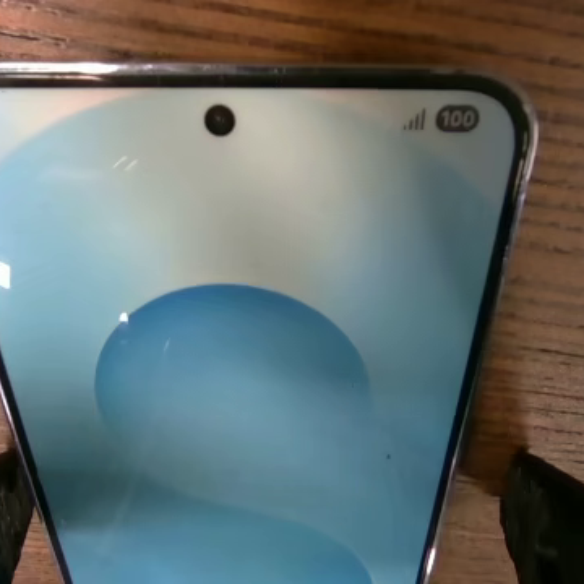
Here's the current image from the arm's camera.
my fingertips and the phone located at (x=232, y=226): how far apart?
5.0 centimeters
